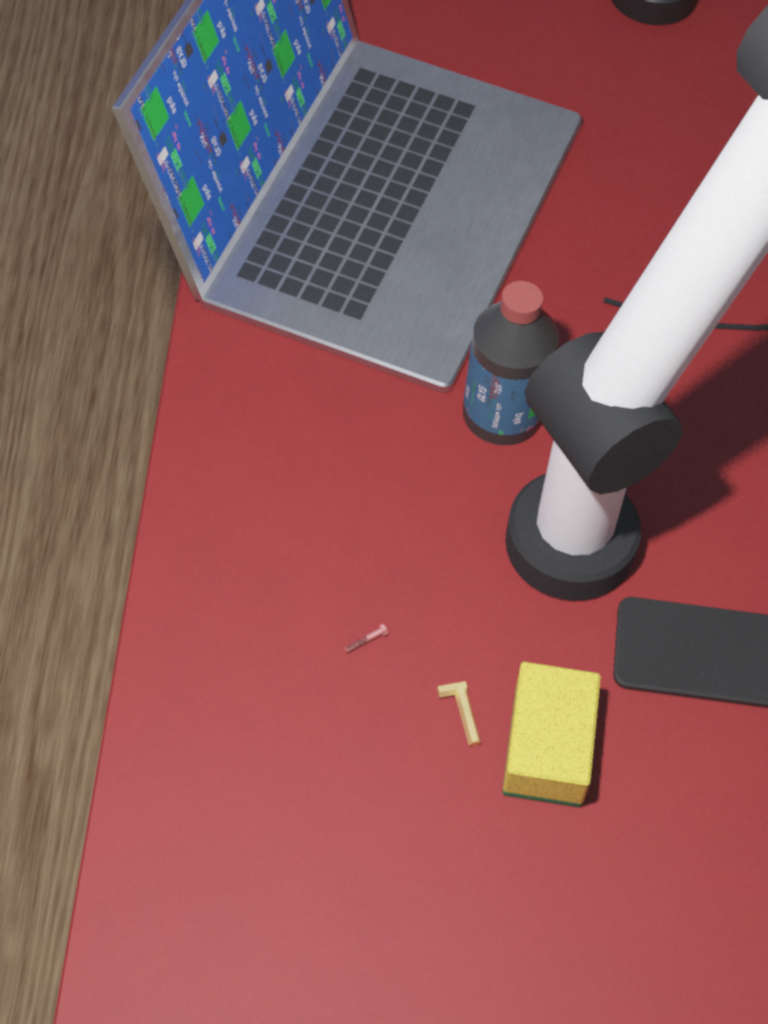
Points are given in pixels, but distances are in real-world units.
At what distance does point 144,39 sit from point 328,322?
1.379 meters

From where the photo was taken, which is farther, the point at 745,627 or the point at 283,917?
the point at 745,627

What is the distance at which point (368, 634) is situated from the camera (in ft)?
4.581

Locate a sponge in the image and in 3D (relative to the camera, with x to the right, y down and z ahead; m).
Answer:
(551, 735), at (0.117, 0.156, 1.320)

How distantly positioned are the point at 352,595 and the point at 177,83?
41.7 cm

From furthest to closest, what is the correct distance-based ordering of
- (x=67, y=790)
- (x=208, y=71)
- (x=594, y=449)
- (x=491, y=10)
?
(x=67, y=790) → (x=491, y=10) → (x=208, y=71) → (x=594, y=449)

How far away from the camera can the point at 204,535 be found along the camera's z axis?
1442 mm

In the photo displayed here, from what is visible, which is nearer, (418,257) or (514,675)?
(514,675)

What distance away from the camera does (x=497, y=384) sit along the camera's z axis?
1435 millimetres

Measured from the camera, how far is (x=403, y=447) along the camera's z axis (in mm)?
1494

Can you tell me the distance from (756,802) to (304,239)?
597 millimetres

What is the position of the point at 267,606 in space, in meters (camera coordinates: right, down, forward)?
(-0.087, 0.070, 1.412)

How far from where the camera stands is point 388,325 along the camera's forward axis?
1543 millimetres

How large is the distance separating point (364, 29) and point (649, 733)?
0.738m

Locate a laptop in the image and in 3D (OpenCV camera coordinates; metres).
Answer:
(337, 180), at (-0.040, -0.284, 1.625)

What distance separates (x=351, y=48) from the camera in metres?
1.708

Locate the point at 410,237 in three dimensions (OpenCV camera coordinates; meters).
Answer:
(0.022, -0.231, 1.595)

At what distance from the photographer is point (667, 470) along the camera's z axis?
149.4 cm

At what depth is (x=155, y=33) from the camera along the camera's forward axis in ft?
9.130
